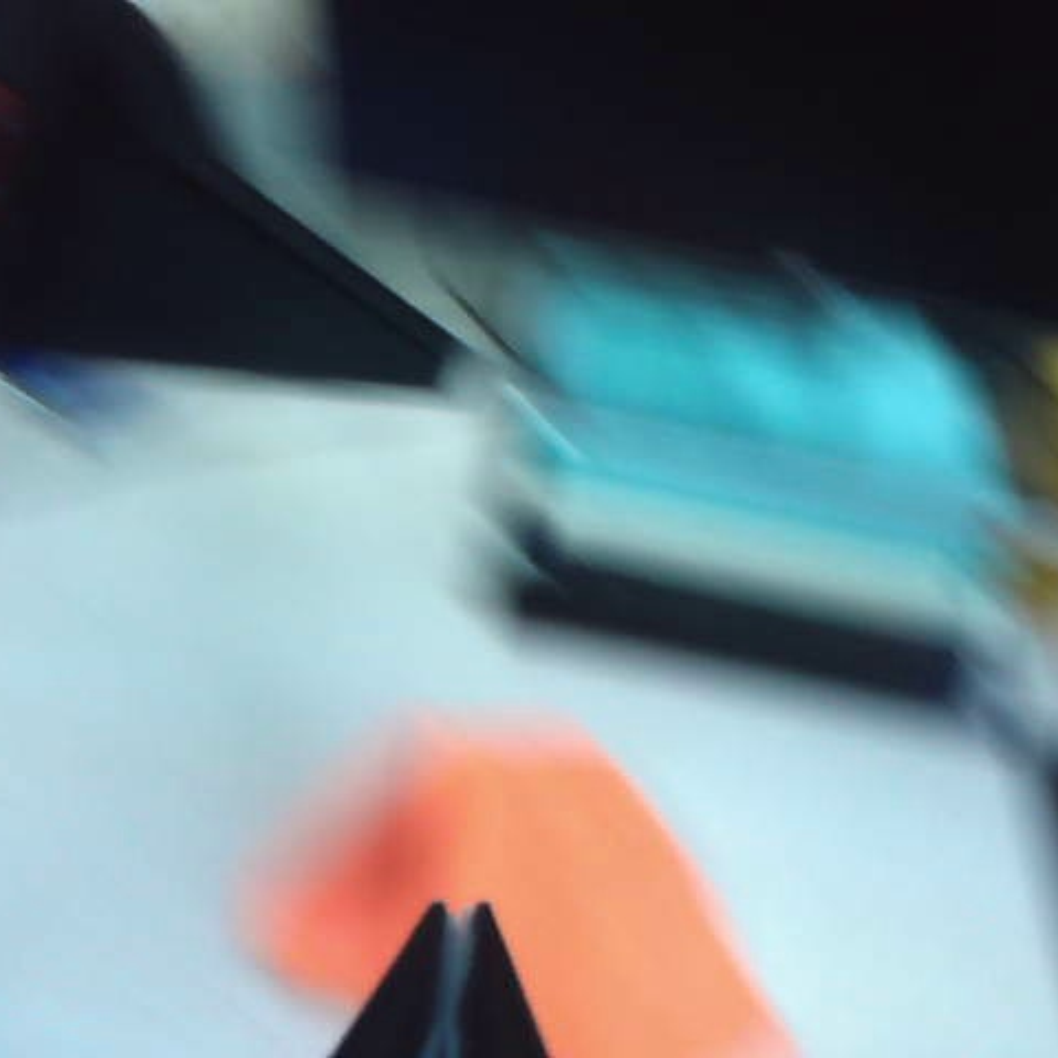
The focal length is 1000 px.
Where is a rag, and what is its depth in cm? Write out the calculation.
Pixel: (538, 860)
Endpoints: (282, 870), (723, 910)
Apparent size = √((723 − 282)² + (910 − 870)²) = 443 px
Physical size ≈ 21.4 cm
Depth = focal length × physical size / apparent size = 1000 × 21.4 / 443 = 48.3 cm
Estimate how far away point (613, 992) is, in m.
0.453
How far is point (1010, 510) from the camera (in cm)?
56.9
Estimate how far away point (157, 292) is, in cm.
16.9
